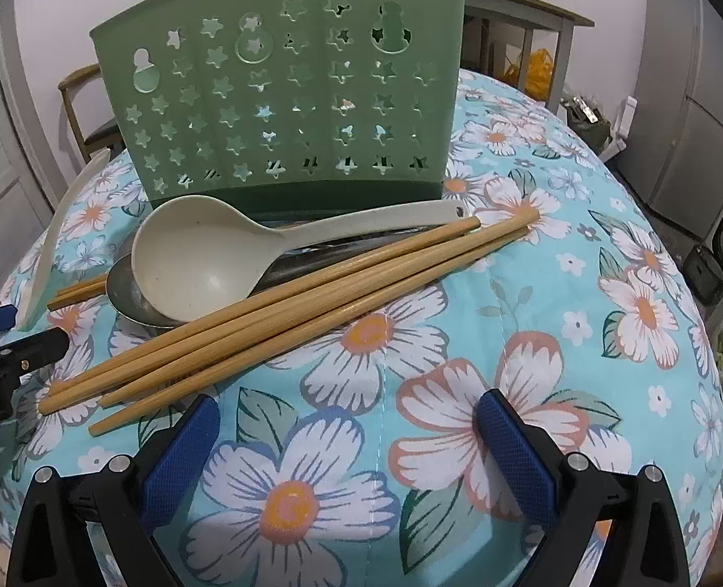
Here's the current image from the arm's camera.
[request] how far away is the green perforated utensil holder at [277, 92] from the camera in this shot
No need to be exact.
[reply] 125 millimeters.
[request] Quick sanity check: the blue floral cloth at [530, 329] more than 270 millimeters out from the camera? Return a boolean.
[reply] False
[request] Which is further off, the spot at pixel [493, 188] or the cream ladle at [206, 257]?
[reply] The spot at pixel [493, 188].
[request] Depth estimate for the spot at pixel [434, 260], please. No need to be exact.
[reply] 140 millimeters.
[request] From where this photo was taken, how far away is the metal spoon at [128, 293]? No need to be exact.
[reply] 110 millimeters.
[request] Which lies at a shorter distance from the camera: the spot at pixel [402, 150] or the spot at pixel [119, 373]?
[reply] The spot at pixel [119, 373].
